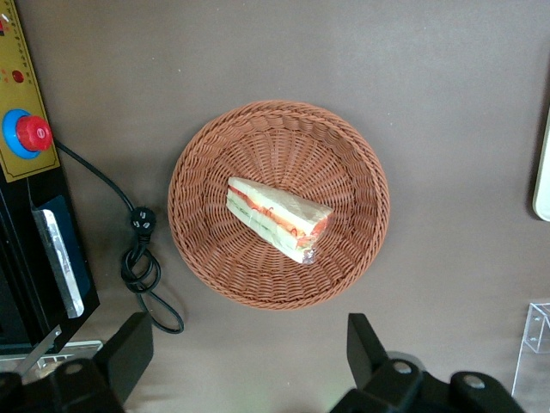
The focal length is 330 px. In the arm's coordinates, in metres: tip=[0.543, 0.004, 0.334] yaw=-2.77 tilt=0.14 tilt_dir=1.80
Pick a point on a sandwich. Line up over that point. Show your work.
Sandwich: at (277, 219)
Spot straight below the gripper: (271, 181)
Offset right in the image ≈ 0.008 m
Offset up in the image ≈ -0.028 m
Image right, in the arm's axes = (cos(yaw), sin(yaw)) = (cos(-2.77), sin(-2.77)) = (-0.932, -0.363)
Image up, in the arm's axes = (-sin(yaw), cos(yaw)) = (0.363, -0.932)
Move = offset right × image right + offset up × image up = 0.008 × (-0.932, -0.363) + (-0.028) × (0.363, -0.932) = (-0.018, 0.023) m
New position = tip + move = (0.543, 0.004) + (-0.018, 0.023) = (0.525, 0.027) m
Distance to move = √((-0.018)² + 0.023²) = 0.029 m
Lined up already (within 0.02 m)? 0.029 ≥ 0.02, so no
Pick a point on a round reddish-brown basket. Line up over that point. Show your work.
Round reddish-brown basket: at (198, 224)
Spot straight below the gripper: (271, 181)
Offset right in the image ≈ -0.107 m
Offset up in the image ≈ -0.062 m
Image right, in the arm's axes = (cos(yaw), sin(yaw)) = (cos(-2.77), sin(-2.77)) = (-0.932, -0.363)
Image up, in the arm's axes = (-sin(yaw), cos(yaw)) = (0.363, -0.932)
Move = offset right × image right + offset up × image up = -0.107 × (-0.932, -0.363) + (-0.062) × (0.363, -0.932) = (0.077, 0.097) m
New position = tip + move = (0.543, 0.004) + (0.077, 0.097) = (0.620, 0.101) m
Distance to move = √(0.077² + 0.097²) = 0.124 m
Lined up already (within 0.02 m)? 0.124 ≥ 0.02, so no
